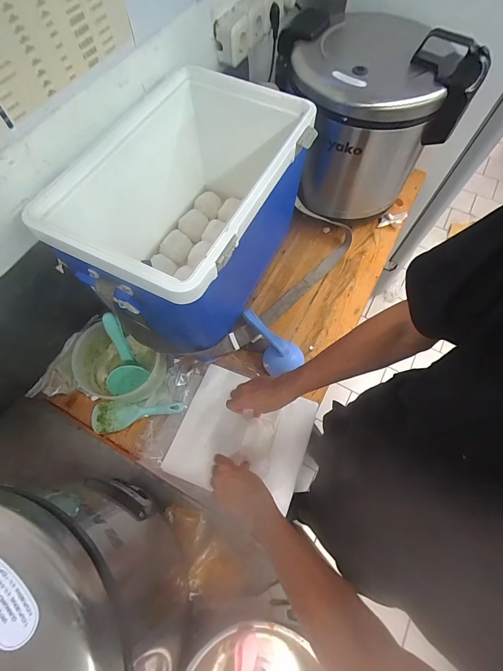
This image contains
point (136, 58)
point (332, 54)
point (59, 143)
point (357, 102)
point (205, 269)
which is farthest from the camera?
point (332, 54)

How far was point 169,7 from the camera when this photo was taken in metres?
0.750

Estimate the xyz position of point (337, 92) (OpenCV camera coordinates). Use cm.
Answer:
(17.3, -49.0, 63.2)

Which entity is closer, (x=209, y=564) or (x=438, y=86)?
(x=209, y=564)

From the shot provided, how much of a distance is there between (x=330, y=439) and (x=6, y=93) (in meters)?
0.789

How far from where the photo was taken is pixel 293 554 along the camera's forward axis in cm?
40.3

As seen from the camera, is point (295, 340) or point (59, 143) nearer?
point (59, 143)

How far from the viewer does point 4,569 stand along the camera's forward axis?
0.253m

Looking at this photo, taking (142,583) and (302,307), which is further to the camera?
(302,307)

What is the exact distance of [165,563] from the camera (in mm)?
515

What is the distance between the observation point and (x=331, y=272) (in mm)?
855

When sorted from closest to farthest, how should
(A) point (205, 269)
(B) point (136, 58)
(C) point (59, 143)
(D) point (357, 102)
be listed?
1. (A) point (205, 269)
2. (C) point (59, 143)
3. (B) point (136, 58)
4. (D) point (357, 102)

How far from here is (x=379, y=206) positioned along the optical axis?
845mm

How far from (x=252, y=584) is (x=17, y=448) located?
540 mm

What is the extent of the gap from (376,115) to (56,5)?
1.847 feet

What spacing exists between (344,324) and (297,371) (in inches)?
11.41

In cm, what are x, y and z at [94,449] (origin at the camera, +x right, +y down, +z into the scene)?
(-30.7, 22.3, 61.2)

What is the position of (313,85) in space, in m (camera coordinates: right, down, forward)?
(0.127, -0.515, 0.644)

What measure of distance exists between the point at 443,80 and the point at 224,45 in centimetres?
49.4

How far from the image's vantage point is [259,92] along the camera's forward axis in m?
0.622

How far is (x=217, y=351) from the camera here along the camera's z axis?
70.1 cm

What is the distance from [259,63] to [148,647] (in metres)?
1.281

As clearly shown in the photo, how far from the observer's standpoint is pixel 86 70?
1.662 feet
